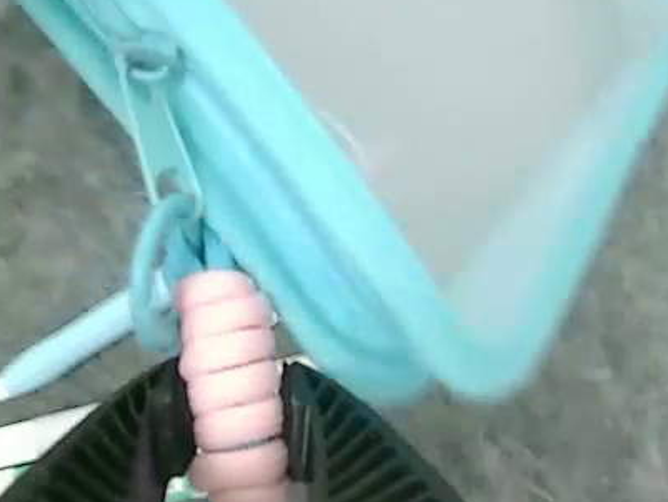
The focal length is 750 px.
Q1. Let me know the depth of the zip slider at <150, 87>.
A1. 4.9 inches

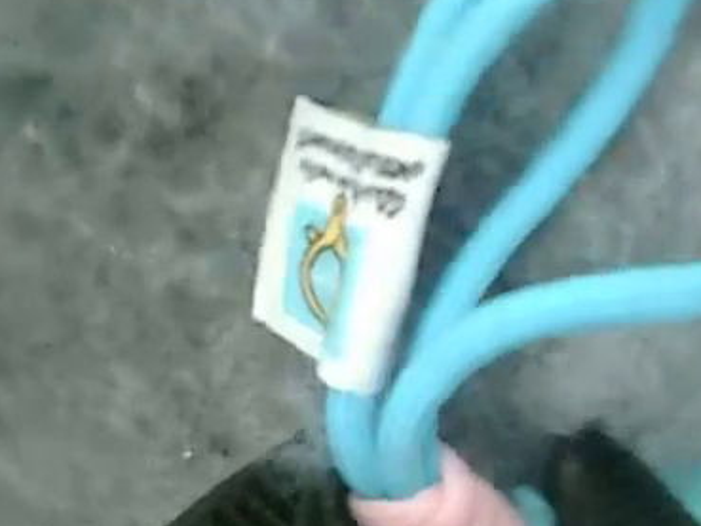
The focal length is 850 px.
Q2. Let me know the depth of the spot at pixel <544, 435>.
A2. 4.8 inches

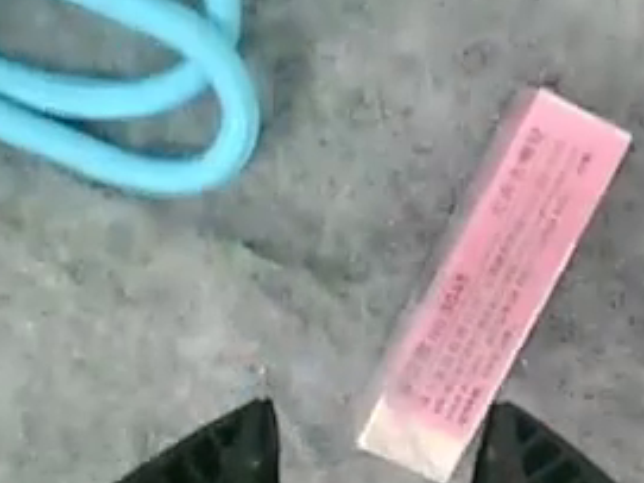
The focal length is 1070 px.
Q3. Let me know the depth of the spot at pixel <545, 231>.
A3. 6.2 inches

